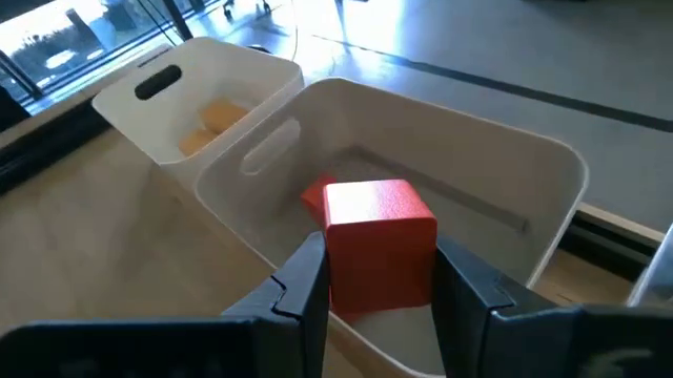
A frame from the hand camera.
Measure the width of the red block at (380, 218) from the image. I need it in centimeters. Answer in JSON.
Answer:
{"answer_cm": 2.9}
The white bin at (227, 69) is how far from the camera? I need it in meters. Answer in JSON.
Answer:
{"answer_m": 0.409}
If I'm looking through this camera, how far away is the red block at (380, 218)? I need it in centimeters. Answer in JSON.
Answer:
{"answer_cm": 9.0}
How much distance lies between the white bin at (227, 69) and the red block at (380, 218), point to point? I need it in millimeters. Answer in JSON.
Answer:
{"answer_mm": 384}
